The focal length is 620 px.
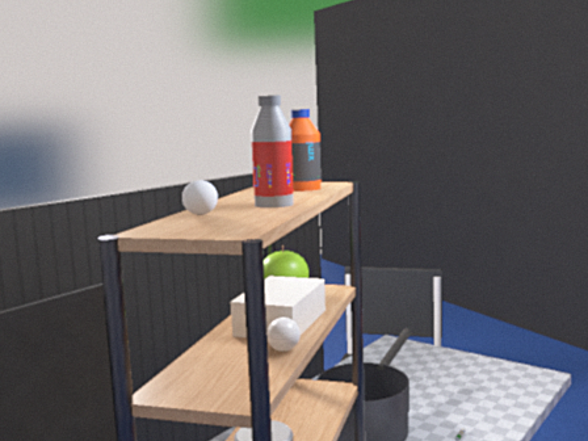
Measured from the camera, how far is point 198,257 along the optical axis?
1622mm

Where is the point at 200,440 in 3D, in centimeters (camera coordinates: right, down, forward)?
(-24.8, 58.4, 167.8)

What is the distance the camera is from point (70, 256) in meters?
1.335

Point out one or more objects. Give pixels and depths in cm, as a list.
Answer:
- ball (284, 334): 79.4 cm
- bottle (272, 155): 80.3 cm

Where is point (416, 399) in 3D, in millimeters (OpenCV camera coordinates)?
(294, 429, 1487)

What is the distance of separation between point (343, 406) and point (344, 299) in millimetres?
184

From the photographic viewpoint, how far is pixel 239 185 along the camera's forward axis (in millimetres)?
1719

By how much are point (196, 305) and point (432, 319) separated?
52.84 inches

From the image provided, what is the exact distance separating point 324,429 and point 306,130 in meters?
0.467

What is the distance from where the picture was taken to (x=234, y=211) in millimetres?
795

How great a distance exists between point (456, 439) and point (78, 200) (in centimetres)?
93.9

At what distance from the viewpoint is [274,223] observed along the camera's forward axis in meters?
0.699

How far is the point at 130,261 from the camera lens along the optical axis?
145.6 centimetres

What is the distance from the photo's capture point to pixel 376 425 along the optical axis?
4.106 feet

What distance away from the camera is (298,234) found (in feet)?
6.373

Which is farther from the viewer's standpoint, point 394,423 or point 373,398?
point 373,398
